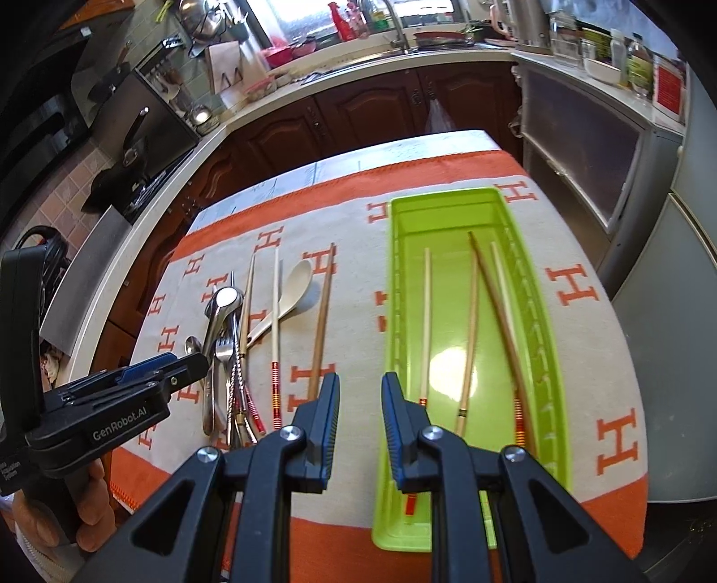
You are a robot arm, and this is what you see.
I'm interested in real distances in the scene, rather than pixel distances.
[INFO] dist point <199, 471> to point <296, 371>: 193 millimeters.
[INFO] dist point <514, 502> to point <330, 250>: 303 millimeters.
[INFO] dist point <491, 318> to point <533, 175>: 977 millimeters.
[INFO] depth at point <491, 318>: 215 millimeters.
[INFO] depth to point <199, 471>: 58 millimeters.
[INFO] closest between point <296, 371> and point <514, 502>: Point <514, 502>.
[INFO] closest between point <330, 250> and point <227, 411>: Point <227, 411>.
